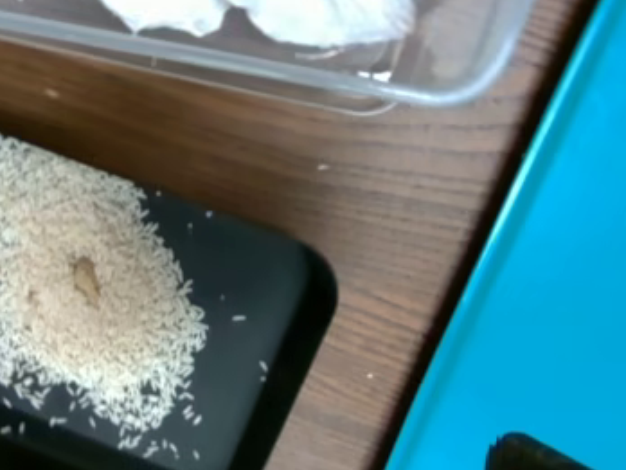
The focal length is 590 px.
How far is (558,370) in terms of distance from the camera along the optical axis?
1.021ft

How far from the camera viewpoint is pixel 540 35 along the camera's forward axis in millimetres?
277

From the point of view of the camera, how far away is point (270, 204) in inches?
11.31

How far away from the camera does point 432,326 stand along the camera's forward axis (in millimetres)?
305

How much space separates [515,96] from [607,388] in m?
0.152

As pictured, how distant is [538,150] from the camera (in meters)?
0.285

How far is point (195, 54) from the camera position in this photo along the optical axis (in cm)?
26.7

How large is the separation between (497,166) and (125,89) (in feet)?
0.586

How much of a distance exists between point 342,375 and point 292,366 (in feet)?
0.088

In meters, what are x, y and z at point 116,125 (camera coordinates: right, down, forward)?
(-0.096, -0.054, 0.275)

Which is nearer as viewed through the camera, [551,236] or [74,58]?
[74,58]

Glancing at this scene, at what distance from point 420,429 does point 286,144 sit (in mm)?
162

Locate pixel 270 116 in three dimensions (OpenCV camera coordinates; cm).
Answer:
(-2.1, -5.6, 27.8)

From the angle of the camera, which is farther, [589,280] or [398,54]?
[589,280]

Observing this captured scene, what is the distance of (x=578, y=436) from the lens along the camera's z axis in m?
0.320

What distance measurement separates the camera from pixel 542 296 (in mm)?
303

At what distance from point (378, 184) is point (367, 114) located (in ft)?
0.109

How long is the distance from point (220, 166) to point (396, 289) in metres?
0.106

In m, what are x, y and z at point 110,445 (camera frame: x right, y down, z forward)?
(-0.113, 0.118, 0.310)

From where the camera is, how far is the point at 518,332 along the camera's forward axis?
1.004 feet

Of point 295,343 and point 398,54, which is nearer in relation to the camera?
point 398,54
